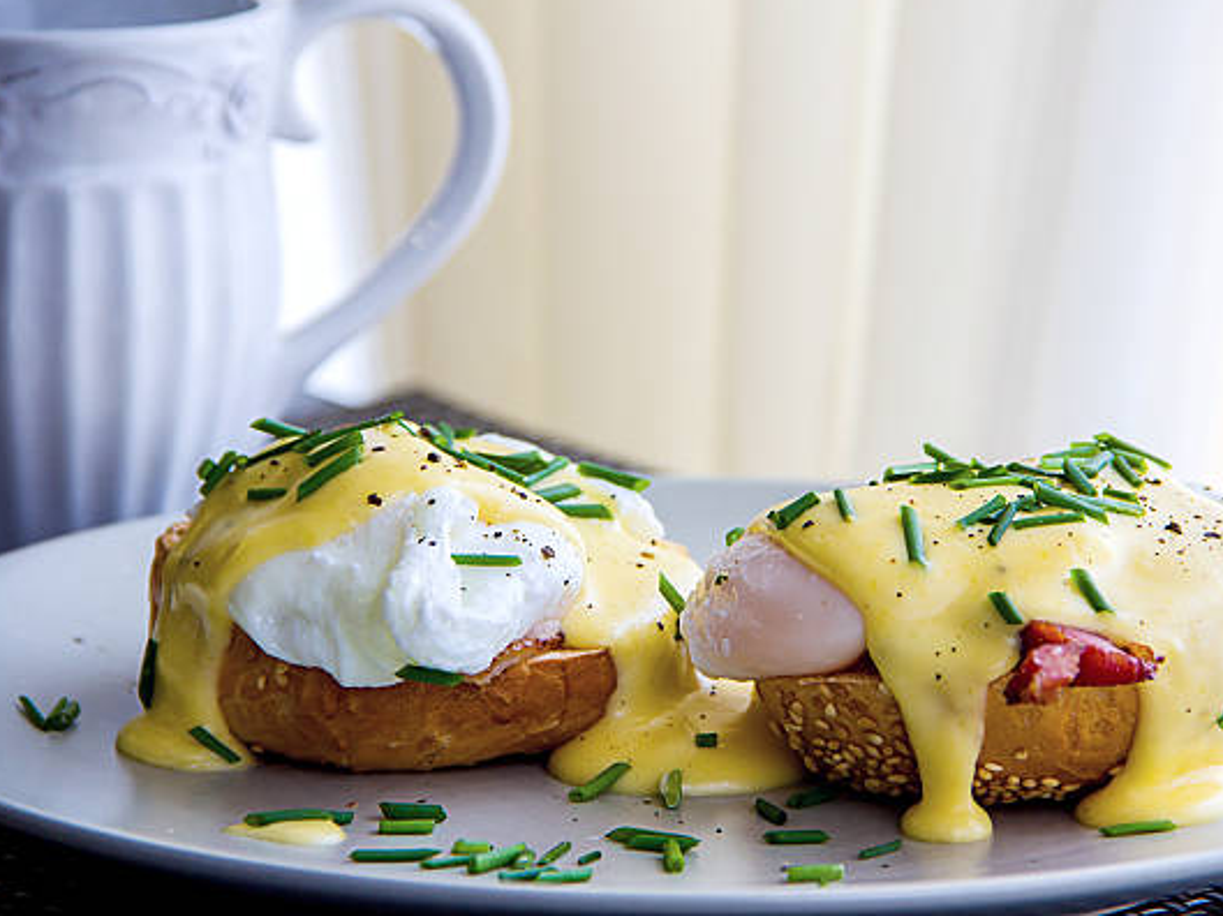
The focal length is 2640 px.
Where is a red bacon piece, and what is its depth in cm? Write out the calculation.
Pixel: (1073, 662)
Endpoints: (1018, 665), (1157, 658)
Apparent span = √((1157 − 1018)² + (665 − 658)²) = 139 px
Actual span ≈ 2.1 cm
Distance = focal length × actual span ÷ apparent span = 2640 × 2.1 ÷ 139 = 39.9 cm
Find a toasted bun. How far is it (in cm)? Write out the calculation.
Pixel: (405, 708)
Endpoints: (151, 616), (599, 713)
Apparent span = √((599 − 151)² + (713 − 616)²) = 458 px
Actual span ≈ 7.6 cm
Distance = focal length × actual span ÷ apparent span = 2640 × 7.6 ÷ 458 = 43.8 cm
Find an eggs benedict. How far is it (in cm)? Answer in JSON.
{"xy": [1006, 634], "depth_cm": 41.1}
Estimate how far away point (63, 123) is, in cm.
52.6
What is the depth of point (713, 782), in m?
0.435
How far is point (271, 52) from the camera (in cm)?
55.7
